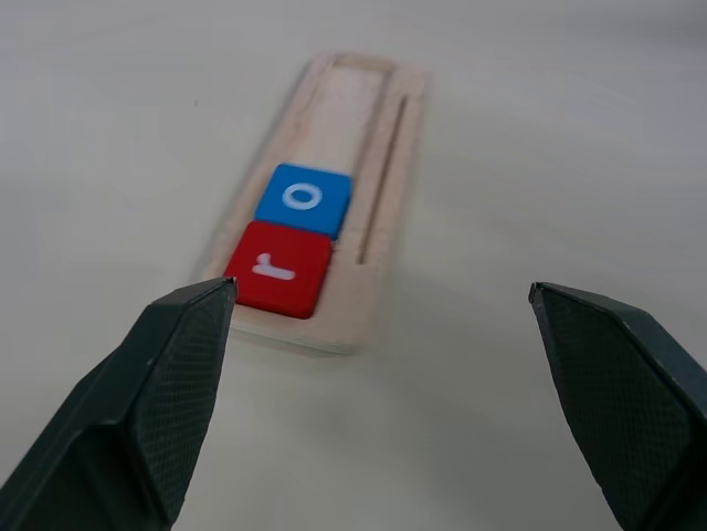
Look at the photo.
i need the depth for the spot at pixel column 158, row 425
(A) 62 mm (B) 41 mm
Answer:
A
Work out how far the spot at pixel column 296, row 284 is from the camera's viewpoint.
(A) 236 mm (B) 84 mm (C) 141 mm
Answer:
C
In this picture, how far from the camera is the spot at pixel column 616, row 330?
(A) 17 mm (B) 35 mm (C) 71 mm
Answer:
C
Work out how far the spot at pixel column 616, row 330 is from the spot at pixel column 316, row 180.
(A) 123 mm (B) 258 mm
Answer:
A
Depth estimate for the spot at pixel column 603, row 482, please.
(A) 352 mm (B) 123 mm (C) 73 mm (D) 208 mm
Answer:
C
